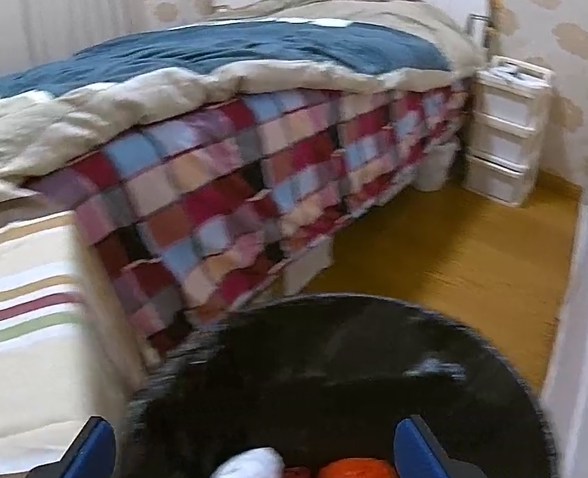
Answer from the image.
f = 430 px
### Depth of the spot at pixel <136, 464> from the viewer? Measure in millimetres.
217 mm.

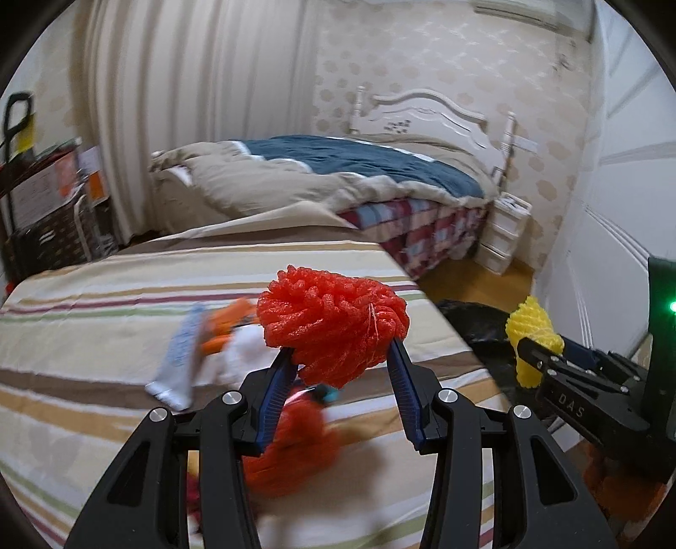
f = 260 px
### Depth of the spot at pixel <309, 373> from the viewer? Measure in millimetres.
106 mm.

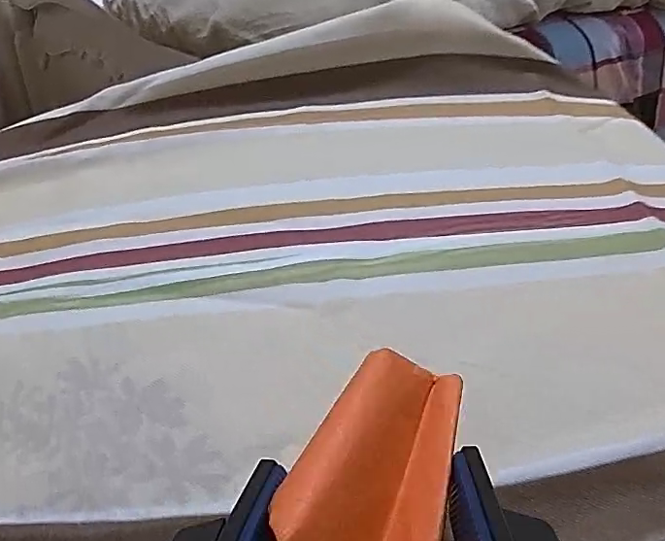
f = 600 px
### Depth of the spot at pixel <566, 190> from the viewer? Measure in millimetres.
257 mm.

